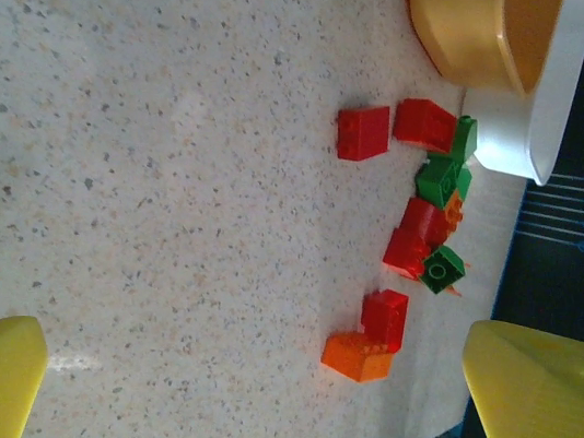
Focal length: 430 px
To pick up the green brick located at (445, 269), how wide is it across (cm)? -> 3.8
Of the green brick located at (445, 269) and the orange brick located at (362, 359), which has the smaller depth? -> orange brick
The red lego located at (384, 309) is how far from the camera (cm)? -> 32.4
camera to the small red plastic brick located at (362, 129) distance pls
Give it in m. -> 0.261
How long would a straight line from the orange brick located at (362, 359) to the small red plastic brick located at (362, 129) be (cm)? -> 15.5
